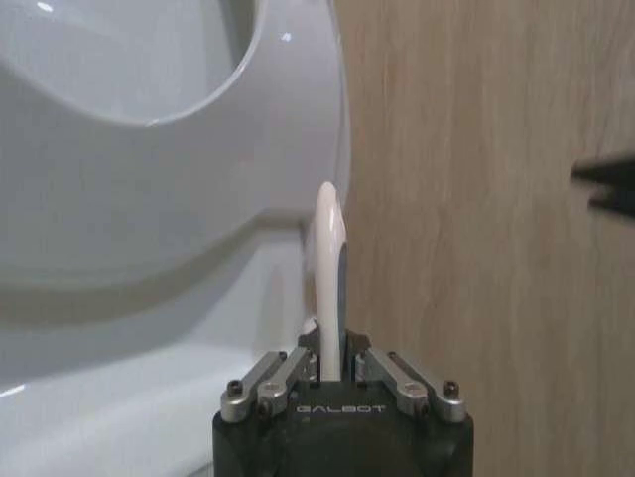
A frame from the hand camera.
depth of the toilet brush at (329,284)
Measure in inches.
The depth of the toilet brush at (329,284) is 8.3 in.

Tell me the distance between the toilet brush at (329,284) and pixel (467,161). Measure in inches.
From the toilet brush at (329,284) to pixel (467,161) it is 15.0 in.

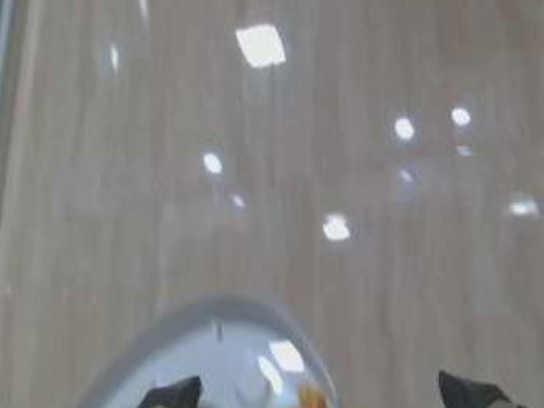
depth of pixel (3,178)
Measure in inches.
The depth of pixel (3,178) is 42.5 in.

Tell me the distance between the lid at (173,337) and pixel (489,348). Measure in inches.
From the lid at (173,337) to pixel (489,348) it is 17.7 in.

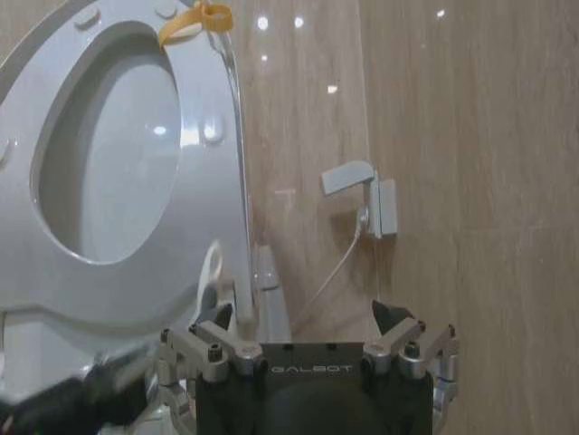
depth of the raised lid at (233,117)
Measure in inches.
The depth of the raised lid at (233,117) is 16.1 in.

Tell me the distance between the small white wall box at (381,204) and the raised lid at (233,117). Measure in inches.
From the small white wall box at (381,204) to the raised lid at (233,117) it is 14.6 in.

